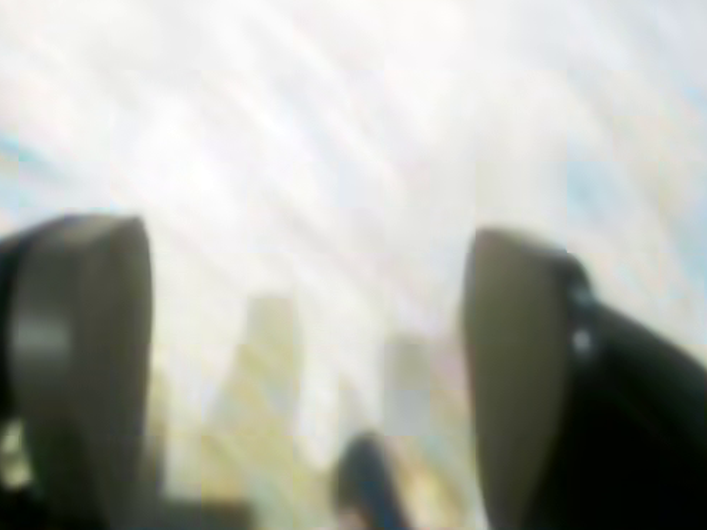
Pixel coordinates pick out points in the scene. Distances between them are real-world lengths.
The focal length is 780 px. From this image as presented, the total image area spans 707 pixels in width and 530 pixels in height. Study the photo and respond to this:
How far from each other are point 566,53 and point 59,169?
157 millimetres

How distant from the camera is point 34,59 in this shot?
220 millimetres

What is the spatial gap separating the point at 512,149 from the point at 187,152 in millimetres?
97

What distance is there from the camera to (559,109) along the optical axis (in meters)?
0.249

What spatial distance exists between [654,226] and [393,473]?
0.111m

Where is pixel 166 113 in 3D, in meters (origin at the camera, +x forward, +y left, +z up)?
(0.225, 0.054, 0.043)

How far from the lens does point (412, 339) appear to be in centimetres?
22.7

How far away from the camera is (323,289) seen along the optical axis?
225 mm

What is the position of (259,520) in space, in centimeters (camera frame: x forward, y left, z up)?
(21.1, 2.6, -7.1)

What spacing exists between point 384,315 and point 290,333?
2.8cm

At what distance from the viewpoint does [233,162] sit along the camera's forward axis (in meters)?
0.226

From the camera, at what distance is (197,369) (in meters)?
0.215

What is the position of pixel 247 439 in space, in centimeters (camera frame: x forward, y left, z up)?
(21.4, 3.0, -4.9)

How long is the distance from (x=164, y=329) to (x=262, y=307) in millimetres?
28

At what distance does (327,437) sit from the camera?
218 millimetres

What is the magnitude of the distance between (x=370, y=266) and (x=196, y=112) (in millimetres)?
67

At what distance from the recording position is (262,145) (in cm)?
22.9

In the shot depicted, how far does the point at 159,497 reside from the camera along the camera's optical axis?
207 mm
